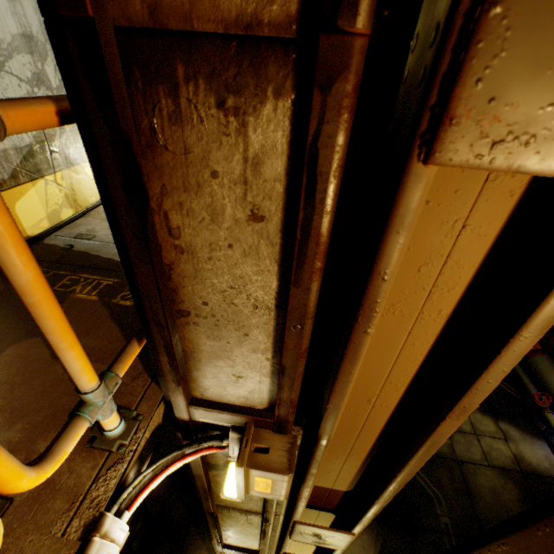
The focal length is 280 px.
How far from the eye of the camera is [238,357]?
113cm

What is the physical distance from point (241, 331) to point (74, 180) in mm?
3241

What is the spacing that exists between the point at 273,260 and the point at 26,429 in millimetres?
1495

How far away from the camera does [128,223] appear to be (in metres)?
0.76

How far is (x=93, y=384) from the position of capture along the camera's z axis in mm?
1084

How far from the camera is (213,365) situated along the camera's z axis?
46.9 inches

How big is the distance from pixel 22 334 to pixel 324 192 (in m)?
2.14

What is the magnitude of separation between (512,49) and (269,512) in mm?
2710

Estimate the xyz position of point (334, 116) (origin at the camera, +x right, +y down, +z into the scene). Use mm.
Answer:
(113, -316, 544)

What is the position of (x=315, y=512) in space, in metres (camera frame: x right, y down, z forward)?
(0.33, 2.01, 2.36)

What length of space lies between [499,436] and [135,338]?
980 centimetres

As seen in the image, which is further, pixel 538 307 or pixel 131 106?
pixel 538 307

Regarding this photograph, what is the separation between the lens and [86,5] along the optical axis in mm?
501

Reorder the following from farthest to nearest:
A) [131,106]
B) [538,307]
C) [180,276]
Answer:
1. [180,276]
2. [538,307]
3. [131,106]

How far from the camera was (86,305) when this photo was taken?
2.01m

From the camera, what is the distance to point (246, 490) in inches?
53.9

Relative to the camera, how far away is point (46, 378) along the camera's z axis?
1.53m

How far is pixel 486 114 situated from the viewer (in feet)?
1.58

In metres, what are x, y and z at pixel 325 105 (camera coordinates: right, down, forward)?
(0.09, -0.33, 0.54)

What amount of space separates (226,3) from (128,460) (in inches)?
64.0

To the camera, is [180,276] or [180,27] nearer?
[180,27]

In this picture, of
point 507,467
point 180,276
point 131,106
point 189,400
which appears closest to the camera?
point 131,106

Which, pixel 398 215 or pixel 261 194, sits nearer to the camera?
pixel 398 215
